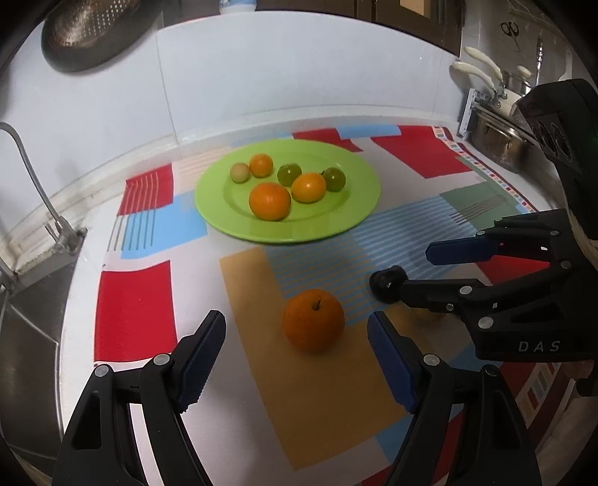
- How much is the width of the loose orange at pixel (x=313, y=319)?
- Close to 40 millimeters.
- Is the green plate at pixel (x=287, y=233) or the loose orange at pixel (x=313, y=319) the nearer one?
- The loose orange is nearer the lens.
